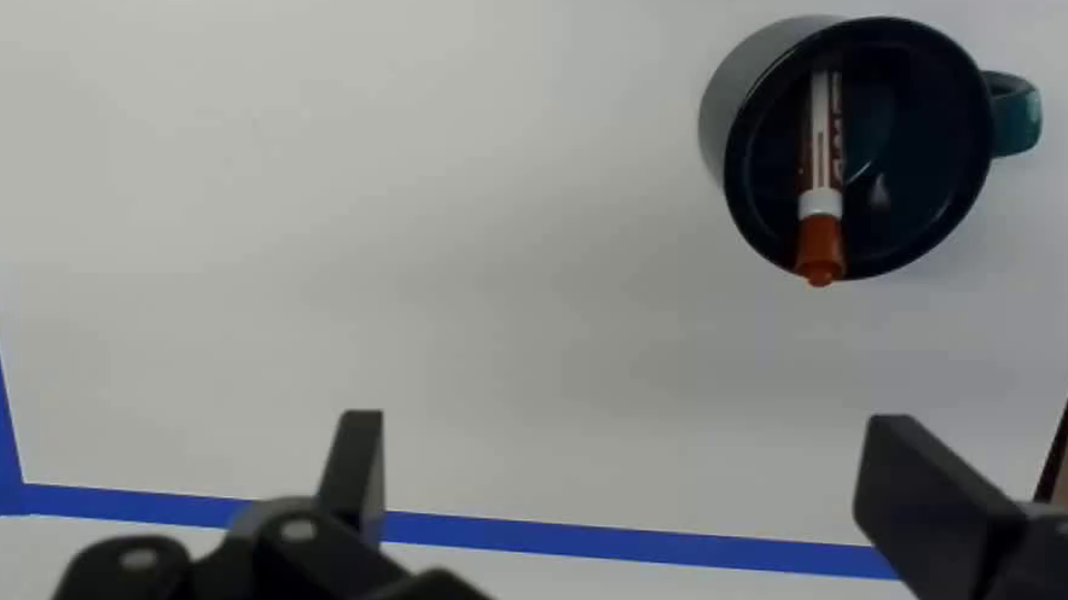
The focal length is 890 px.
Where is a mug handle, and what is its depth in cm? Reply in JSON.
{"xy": [1013, 114], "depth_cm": 35.0}
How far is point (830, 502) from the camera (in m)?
0.523
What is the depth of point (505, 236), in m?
0.471
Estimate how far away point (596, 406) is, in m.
0.510
